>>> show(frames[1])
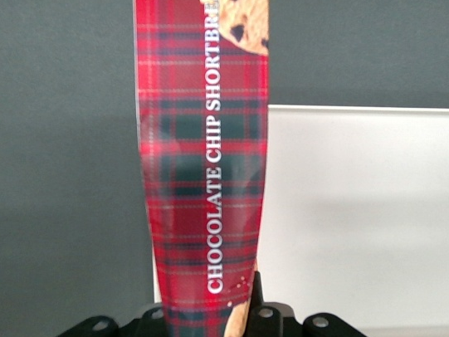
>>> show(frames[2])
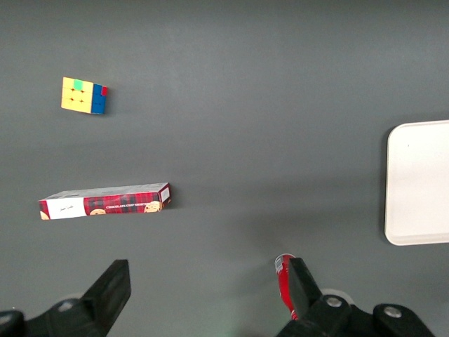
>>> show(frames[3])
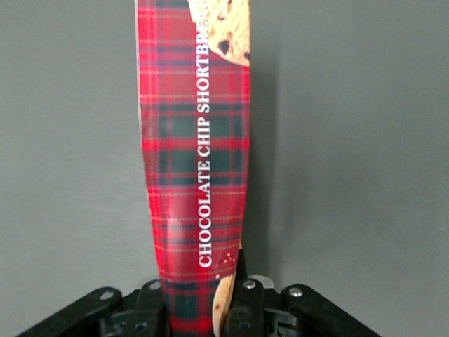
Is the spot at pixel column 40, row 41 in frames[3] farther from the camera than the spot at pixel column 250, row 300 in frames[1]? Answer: Yes.
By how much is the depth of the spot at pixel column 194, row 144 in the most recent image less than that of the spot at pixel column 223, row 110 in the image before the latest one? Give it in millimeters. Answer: 458mm.
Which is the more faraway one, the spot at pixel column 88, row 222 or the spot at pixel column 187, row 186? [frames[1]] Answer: The spot at pixel column 88, row 222.
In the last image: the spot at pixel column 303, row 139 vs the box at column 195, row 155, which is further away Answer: The spot at pixel column 303, row 139.
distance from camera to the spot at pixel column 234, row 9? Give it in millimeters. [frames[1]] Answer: Approximately 104mm.
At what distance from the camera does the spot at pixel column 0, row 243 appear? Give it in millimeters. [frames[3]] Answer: Approximately 196mm.
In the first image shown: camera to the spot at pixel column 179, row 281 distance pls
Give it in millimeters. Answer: Approximately 107mm.
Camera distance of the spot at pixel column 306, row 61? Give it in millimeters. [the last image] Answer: Approximately 198mm.
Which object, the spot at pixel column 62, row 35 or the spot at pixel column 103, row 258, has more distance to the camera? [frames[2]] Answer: The spot at pixel column 103, row 258.
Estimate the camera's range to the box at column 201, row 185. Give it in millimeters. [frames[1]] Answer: Approximately 105mm.
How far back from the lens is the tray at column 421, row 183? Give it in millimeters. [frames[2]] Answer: Approximately 578mm.
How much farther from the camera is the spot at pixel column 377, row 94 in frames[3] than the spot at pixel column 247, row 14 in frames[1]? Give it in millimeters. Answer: 97mm.
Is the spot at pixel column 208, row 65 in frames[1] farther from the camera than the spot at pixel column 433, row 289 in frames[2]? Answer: No.
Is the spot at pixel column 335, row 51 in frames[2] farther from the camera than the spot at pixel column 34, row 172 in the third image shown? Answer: Yes.
